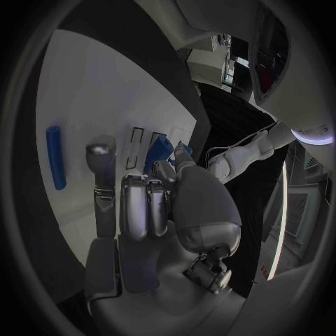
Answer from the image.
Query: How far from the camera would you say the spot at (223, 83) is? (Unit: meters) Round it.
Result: approx. 1.05 meters
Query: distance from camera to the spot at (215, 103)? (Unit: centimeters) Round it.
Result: approx. 115 centimeters
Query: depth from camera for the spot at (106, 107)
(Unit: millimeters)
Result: approx. 88 millimeters
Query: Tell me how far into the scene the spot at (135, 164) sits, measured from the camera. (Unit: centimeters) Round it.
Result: approx. 15 centimeters
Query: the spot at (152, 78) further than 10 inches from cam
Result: no
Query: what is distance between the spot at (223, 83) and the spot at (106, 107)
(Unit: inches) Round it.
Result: approx. 65 inches
